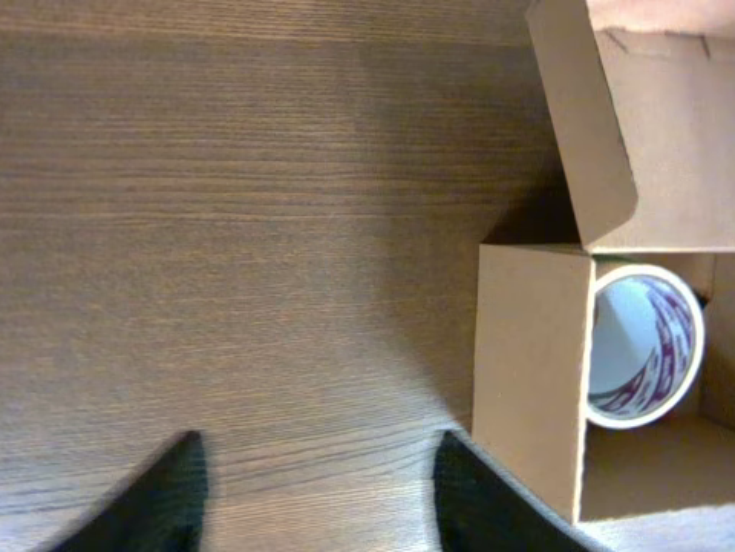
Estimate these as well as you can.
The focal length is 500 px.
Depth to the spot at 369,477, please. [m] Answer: About 0.330 metres.
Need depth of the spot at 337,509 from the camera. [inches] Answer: 12.8 inches, roughly.
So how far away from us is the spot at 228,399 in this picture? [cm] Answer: Around 29.8 centimetres.
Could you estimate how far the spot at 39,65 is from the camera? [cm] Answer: Around 25.1 centimetres.
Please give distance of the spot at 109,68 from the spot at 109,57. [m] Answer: It comes to 0.006 metres.
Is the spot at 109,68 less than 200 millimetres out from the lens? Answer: Nope.
